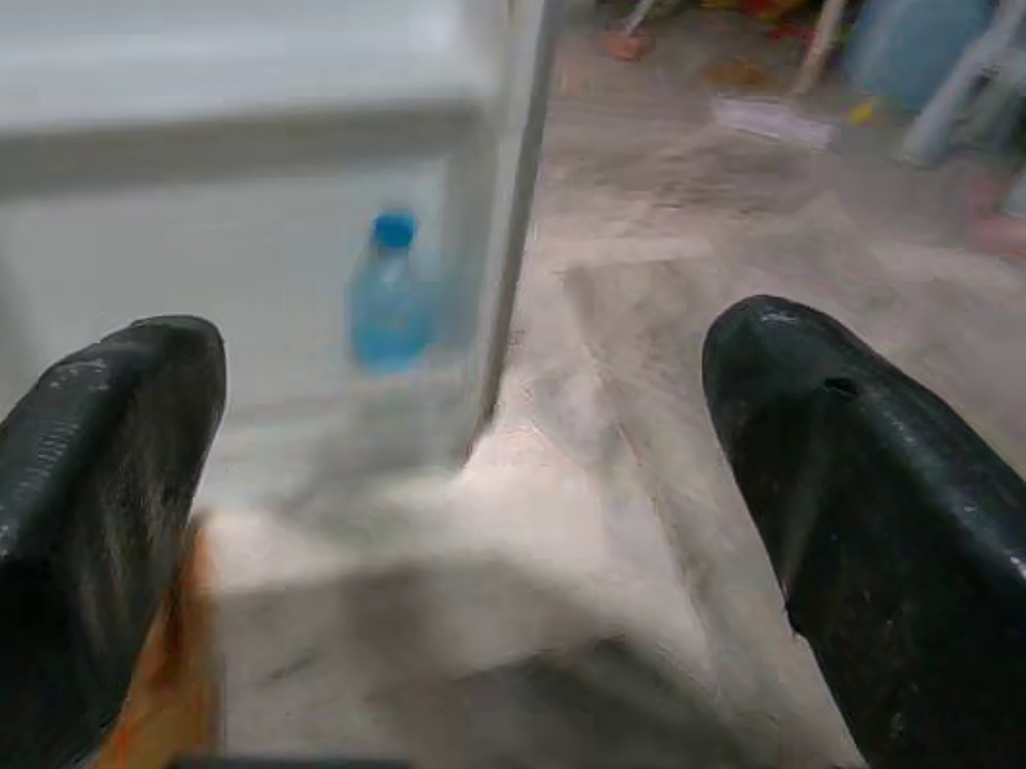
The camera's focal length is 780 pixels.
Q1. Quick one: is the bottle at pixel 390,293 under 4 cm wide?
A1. no

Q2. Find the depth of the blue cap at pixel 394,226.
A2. 0.503 m

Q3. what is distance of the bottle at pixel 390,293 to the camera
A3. 0.533 m

